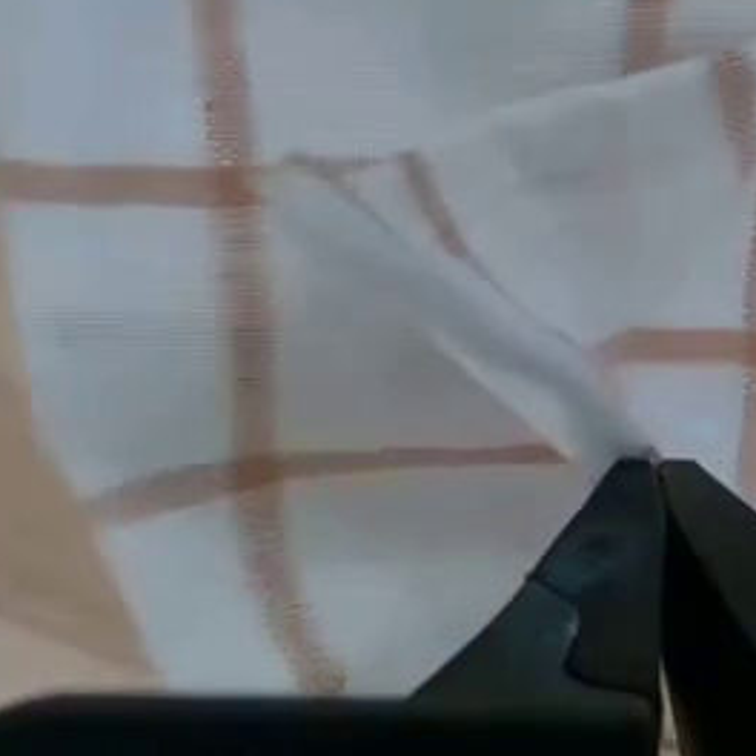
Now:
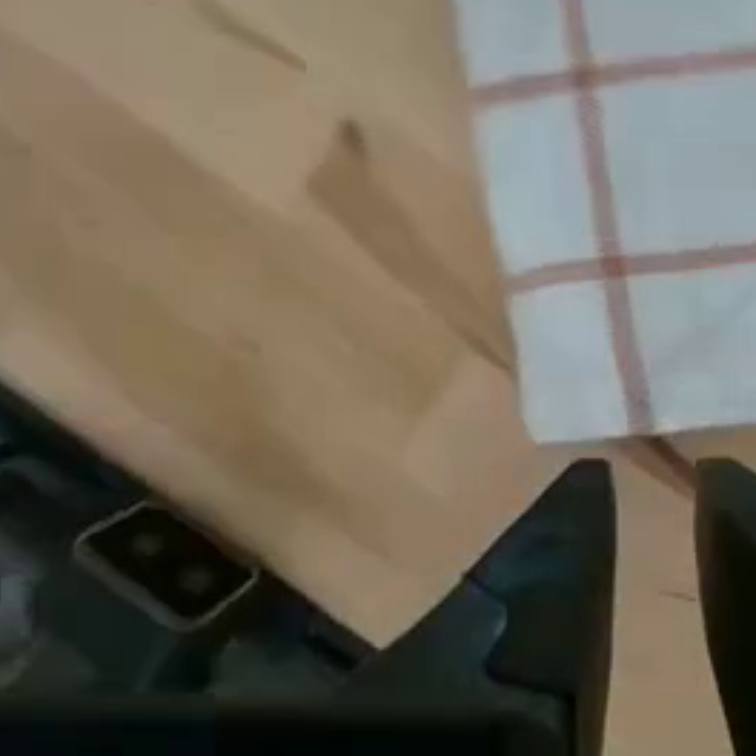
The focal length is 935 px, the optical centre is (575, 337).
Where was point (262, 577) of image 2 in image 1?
out of view
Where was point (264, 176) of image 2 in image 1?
out of view
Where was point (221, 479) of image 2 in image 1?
out of view
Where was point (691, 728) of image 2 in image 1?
out of view
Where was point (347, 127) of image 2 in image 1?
out of view
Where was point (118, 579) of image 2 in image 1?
out of view
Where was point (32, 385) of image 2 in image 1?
out of view
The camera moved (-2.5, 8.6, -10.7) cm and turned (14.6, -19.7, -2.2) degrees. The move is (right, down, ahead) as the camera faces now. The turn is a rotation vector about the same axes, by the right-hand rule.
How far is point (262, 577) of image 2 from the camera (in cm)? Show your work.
In image 1: out of view, so can't triangulate
Depth ≈ 28.8 cm
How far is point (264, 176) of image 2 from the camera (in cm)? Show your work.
In image 1: out of view, so can't triangulate
Depth ≈ 28.6 cm
